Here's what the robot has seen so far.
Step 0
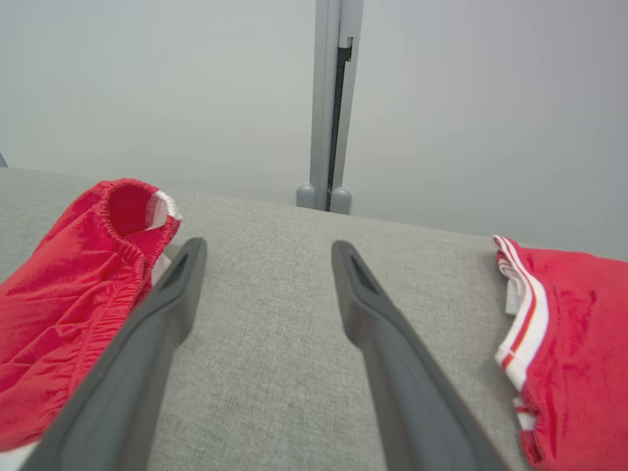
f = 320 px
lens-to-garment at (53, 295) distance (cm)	15.8
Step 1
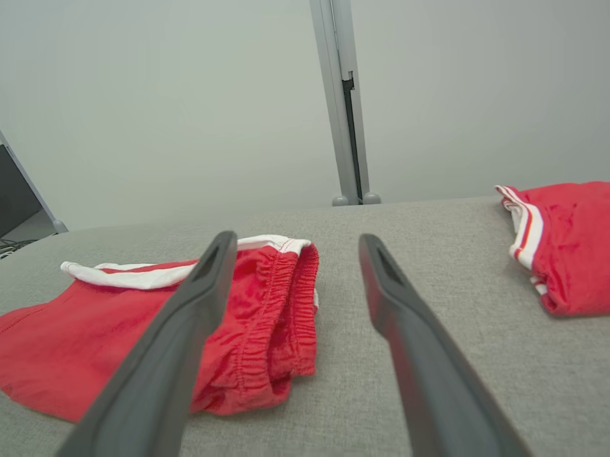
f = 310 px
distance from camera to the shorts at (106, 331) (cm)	25.8
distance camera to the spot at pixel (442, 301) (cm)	23.6
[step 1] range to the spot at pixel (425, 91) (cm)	56.9
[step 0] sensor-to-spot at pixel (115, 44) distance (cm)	55.5
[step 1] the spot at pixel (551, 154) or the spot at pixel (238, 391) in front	spot at pixel (238, 391)
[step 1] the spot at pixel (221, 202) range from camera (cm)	80.8
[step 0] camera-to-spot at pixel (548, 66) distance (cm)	45.7
